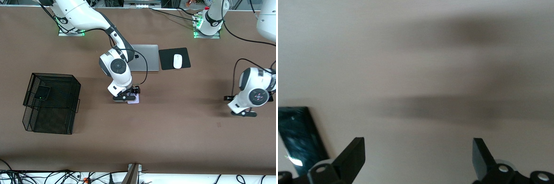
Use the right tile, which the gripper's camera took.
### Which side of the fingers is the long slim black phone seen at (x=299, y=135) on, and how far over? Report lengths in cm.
19.1 centimeters to the left

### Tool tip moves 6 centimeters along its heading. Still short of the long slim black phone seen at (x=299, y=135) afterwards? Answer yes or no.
yes

